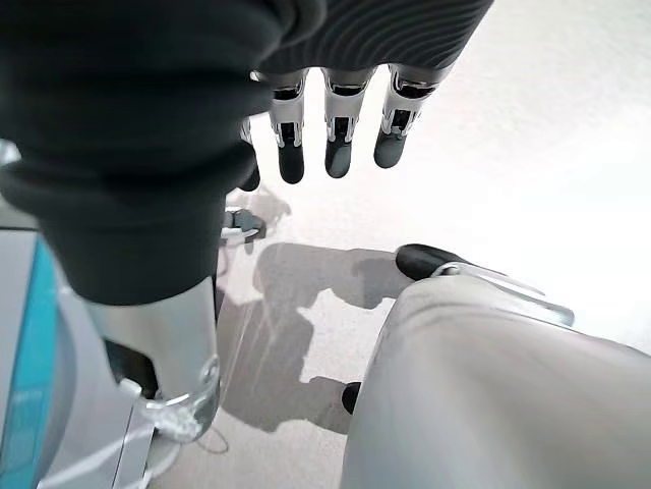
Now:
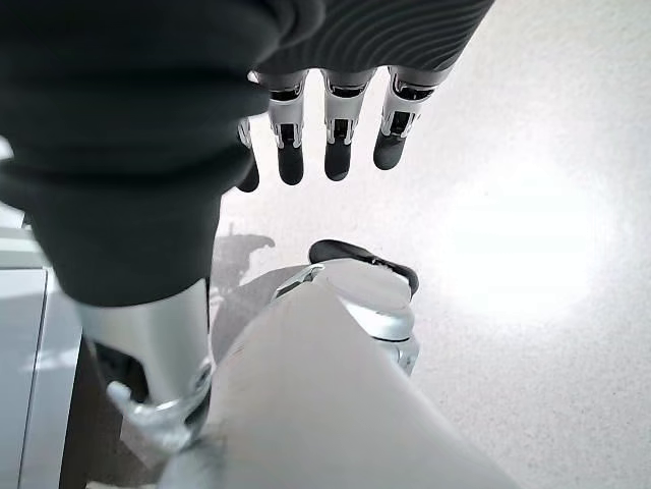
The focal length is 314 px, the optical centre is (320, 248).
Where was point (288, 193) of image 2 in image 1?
[378, 173]
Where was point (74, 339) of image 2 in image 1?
hidden
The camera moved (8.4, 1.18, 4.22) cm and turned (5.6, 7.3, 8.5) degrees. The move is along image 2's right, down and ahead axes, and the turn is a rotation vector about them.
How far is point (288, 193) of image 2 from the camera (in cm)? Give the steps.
In image 1: (378, 173)
Lens distortion: small
With the camera's turn undone = (378, 173) rotated by (-5.6, -7.3, -8.5) degrees = (328, 201)
Parallax in x = 328 - 288 = 40 px
Pixels from centre = 328 - 320 = 8 px
Depth = (focal length · move right - pixels from centre · move ahead) / parallax = (314 · 8.4 - 8 · 4.22) / 40 = (2637.6 - 33.76) / 40 = 2603.84 / 40 = 65.1 cm
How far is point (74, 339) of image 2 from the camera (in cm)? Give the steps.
In image 1: hidden, so can't triangulate
Depth ≈ 51.8 cm
